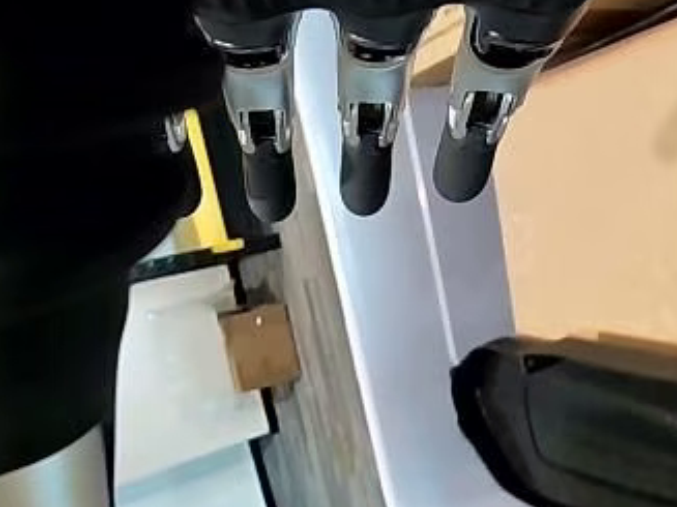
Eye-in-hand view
Question: Taking 0.2 m as the threshold, is point (595,116) beyond it from the camera?
A. Yes
B. No
Answer: A. Yes

Question: Guess how far point (622,315) is from the lens.
A. 0.168 m
B. 0.353 m
C. 0.742 m
D. 0.080 m
Answer: B. 0.353 m

Question: Can you tell if point (626,193) is closer to the camera than point (102,414)?
A. Yes
B. No
Answer: B. No

Question: Measure point (595,116) to point (50,419), straight line.
A. 0.629 m
B. 0.333 m
Answer: B. 0.333 m

Question: What's nearer the camera in this picture, point (479,46) or point (50,419)?
A. point (479,46)
B. point (50,419)
Answer: B. point (50,419)

Question: What's the camera's distance to point (628,396)?
A. 0.073 m
B. 0.155 m
C. 0.034 m
D. 0.328 m
Answer: D. 0.328 m

Question: How far is point (622,315) located from point (102,414)?
A. 0.508 m
B. 0.222 m
C. 0.336 m
Answer: C. 0.336 m

